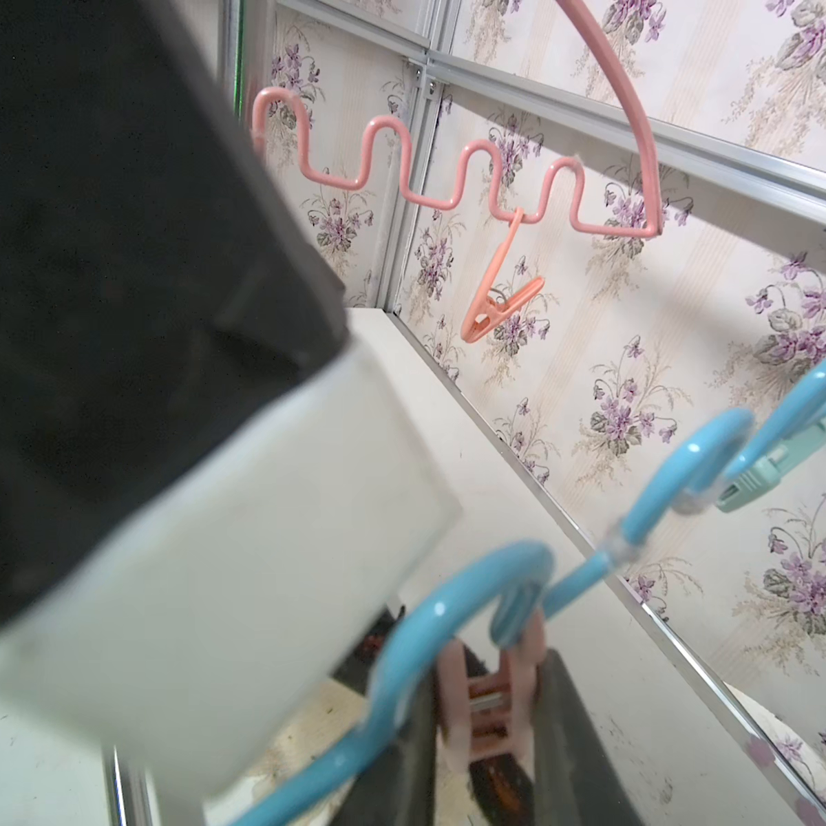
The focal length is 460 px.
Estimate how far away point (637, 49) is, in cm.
49.7
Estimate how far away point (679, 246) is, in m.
0.485
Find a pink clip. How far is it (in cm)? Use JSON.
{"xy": [486, 707], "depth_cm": 8.7}
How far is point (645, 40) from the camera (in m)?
0.489
